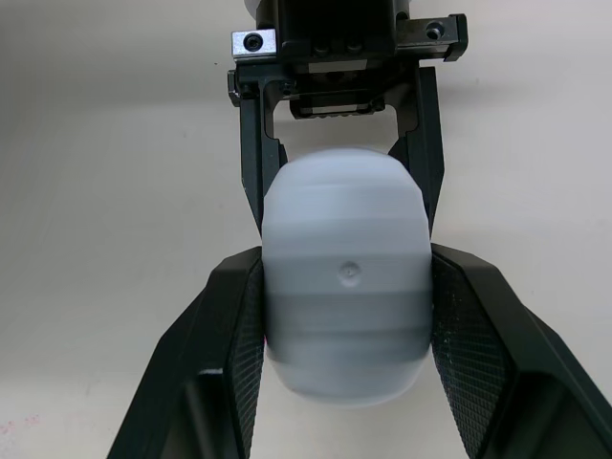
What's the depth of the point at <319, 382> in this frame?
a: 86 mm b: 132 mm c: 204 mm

a

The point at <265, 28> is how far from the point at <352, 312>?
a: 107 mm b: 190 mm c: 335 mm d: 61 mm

a

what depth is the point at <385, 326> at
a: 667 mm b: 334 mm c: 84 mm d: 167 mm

c

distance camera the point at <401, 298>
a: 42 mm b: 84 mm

b

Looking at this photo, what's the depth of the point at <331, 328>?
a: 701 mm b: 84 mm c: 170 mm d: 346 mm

b

